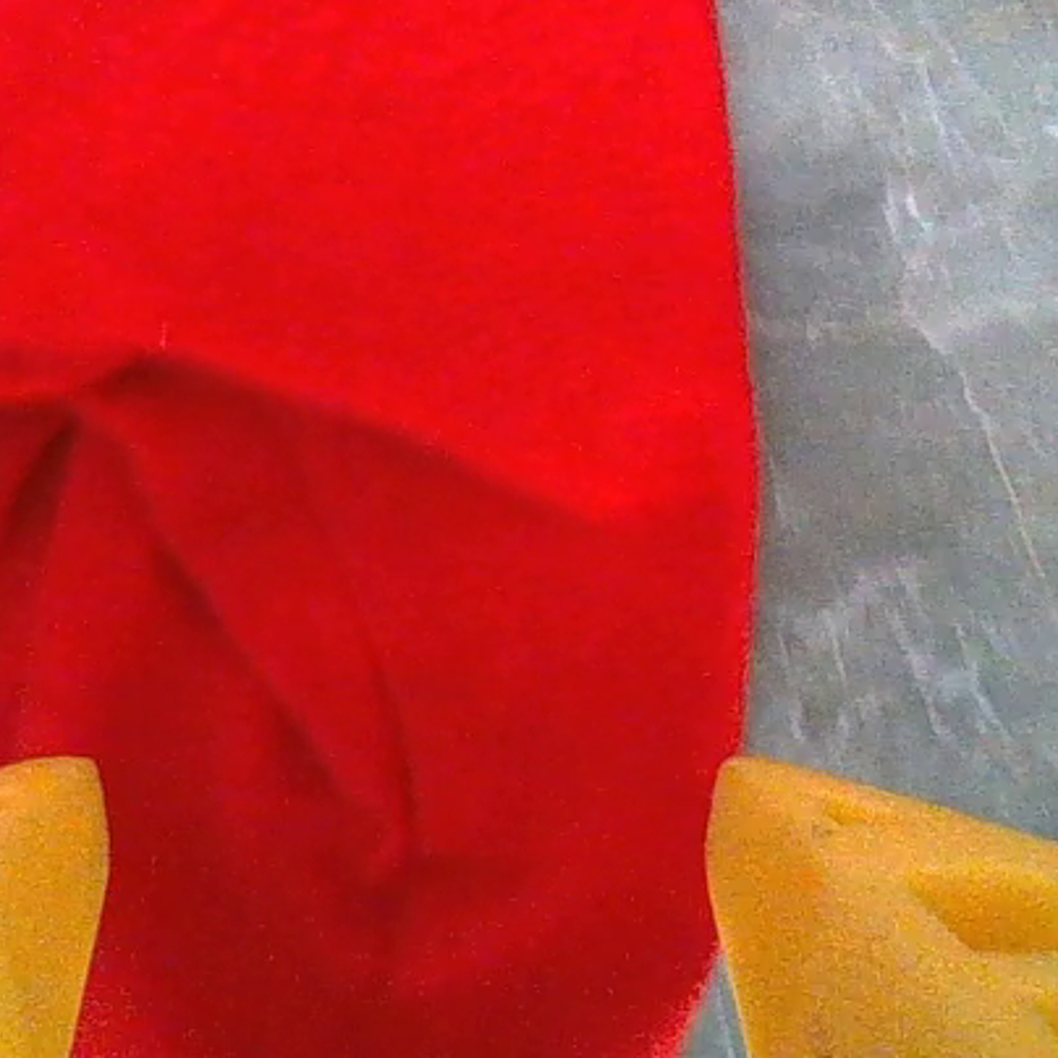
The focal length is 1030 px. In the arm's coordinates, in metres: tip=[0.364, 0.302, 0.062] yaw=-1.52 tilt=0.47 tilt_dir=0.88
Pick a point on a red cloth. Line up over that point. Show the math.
Red cloth: at (150, 318)
Going straight down, the gripper lands at: (498, 680)
Gap right in the image ≈ -0.042 m
Gap up in the image ≈ 0.043 m
Image right, in the arm's axes = (cos(yaw), sin(yaw)) = (cos(-1.52), sin(-1.52)) = (0.051, -0.999)
Image up, in the arm's axes = (-sin(yaw), cos(yaw)) = (0.999, 0.051)
Move = gap right * image right + gap up * image up = -0.042 * (0.051, -0.999) + 0.043 * (0.999, 0.051) = (0.041, 0.044) m
New position = tip + move = (0.364, 0.302) + (0.041, 0.044) = (0.405, 0.346) m
Length of the move = sqrt(0.041^2 + 0.044^2) = 0.060 m
Lined up before the move (within 0.02 m)? 0.060 >= 0.02, so no
